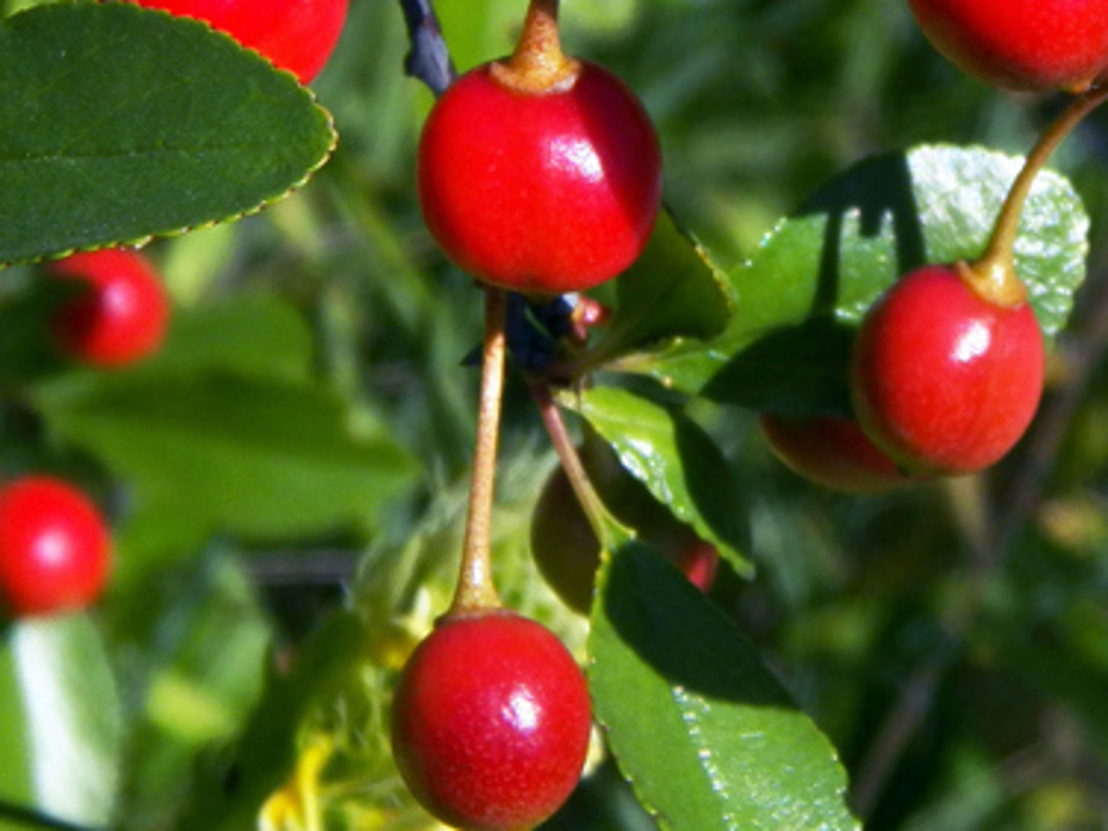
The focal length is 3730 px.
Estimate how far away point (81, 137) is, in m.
0.140
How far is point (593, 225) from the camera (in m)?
0.148
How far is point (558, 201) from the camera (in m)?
0.147
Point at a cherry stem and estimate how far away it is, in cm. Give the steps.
Location: (481, 470)
Endpoints: (470, 617), (499, 287)
Size in the image = sqrt((499 - 470)^2 + (617 - 287)^2) = 331 px
Real size: about 1.4 cm
Depth = focal length * real size / size in the image = 3730 * 1.4 / 331 = 15.8 cm
